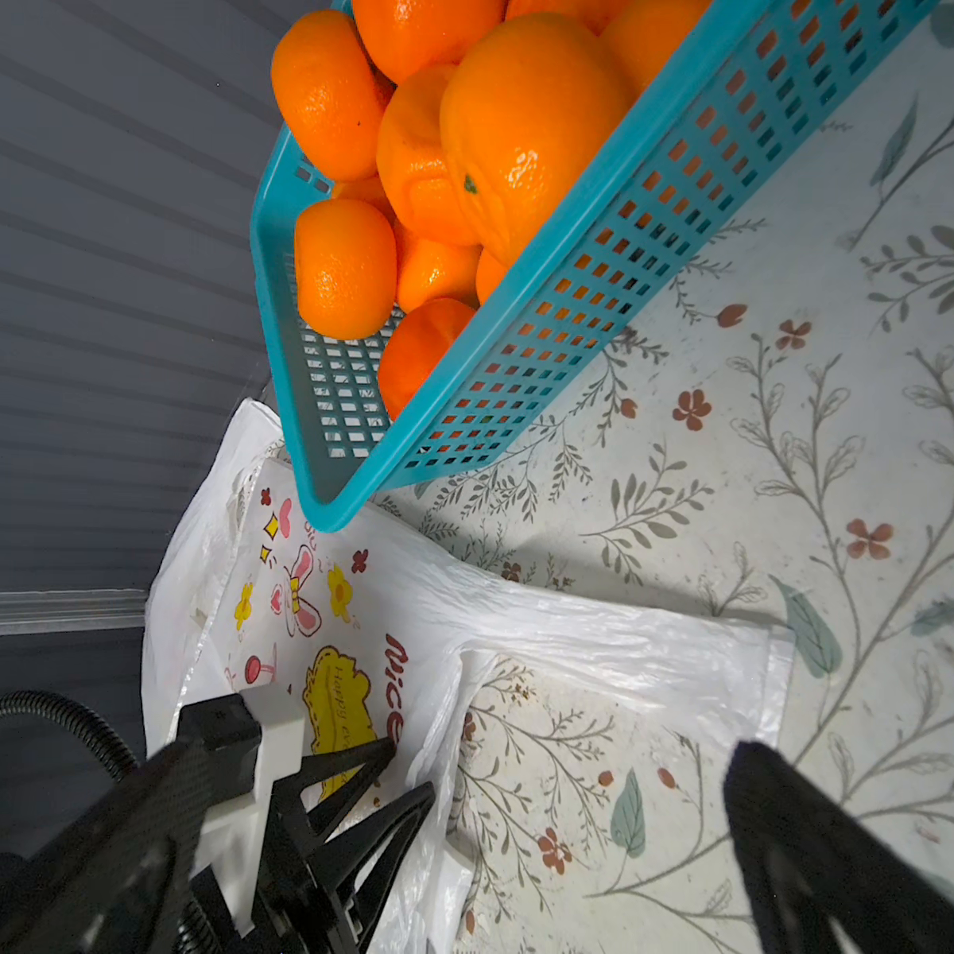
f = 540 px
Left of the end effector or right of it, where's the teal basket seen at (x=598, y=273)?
Right.
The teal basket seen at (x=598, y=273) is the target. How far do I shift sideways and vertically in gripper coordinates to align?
47 mm to the right; 59 mm up.
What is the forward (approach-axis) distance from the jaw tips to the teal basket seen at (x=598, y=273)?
153 mm.
